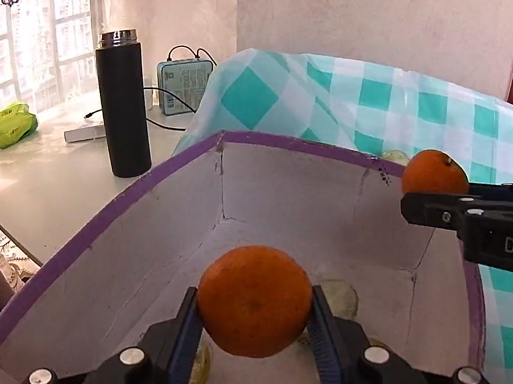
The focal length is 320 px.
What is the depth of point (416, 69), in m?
0.788
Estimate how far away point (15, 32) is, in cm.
69.0
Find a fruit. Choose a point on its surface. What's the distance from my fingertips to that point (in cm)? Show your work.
Where the fingertips would meet: pixel (255, 301), depth ≈ 13.1 cm
Fruit: pixel (252, 294), depth ≈ 10.1 cm
Ahead = object depth - fingertip depth = 10.1 - 13.1 = -3.0 cm
Right of the fingertips ≈ -0.1 cm
Down from the fingertips ≈ -1.0 cm
Straight-line distance = √(ahead² + right² + down²) = √((-3.0)² + (-0.1)² + (-1.0)²) = 3.2 cm
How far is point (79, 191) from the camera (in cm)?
42.0
